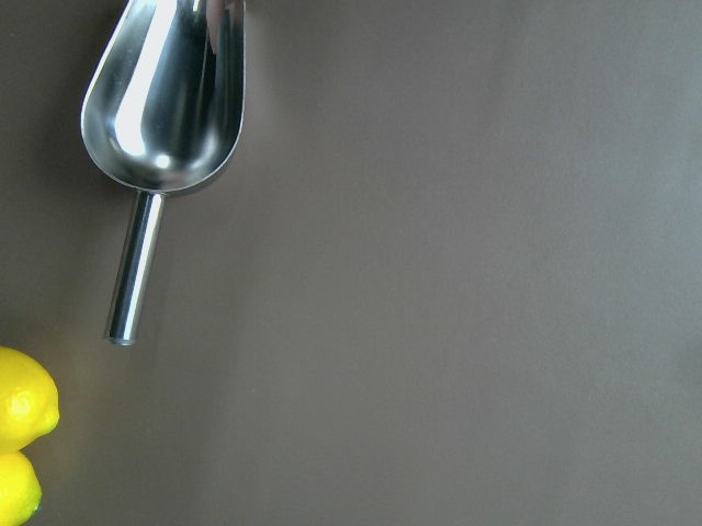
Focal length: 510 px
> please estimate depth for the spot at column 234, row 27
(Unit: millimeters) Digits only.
331
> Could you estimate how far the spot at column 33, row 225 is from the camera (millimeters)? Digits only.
358
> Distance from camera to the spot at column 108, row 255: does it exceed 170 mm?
yes
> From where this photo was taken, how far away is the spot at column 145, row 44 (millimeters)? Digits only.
330
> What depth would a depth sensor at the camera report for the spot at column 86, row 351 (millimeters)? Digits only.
366
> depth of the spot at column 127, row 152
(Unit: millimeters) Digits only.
327
